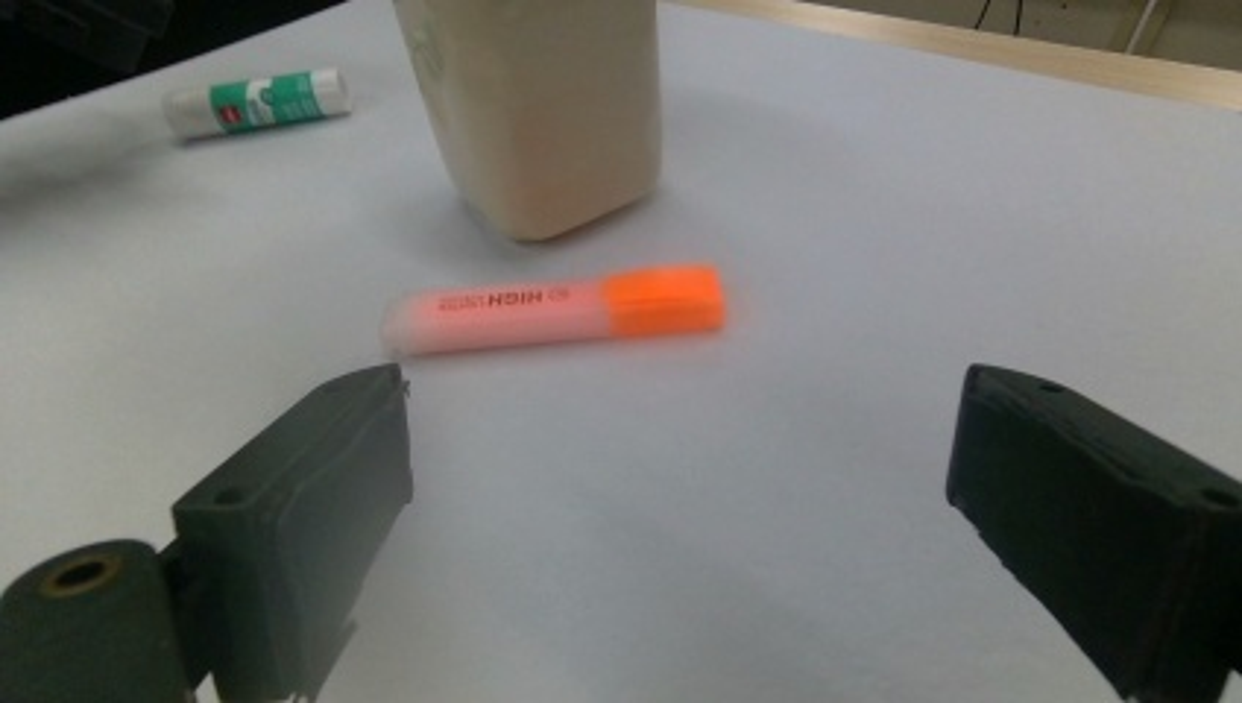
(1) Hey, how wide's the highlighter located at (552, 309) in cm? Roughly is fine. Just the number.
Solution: 2
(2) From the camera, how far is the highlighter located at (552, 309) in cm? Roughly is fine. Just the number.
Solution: 22
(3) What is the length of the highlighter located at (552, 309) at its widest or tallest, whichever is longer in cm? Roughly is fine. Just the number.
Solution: 12
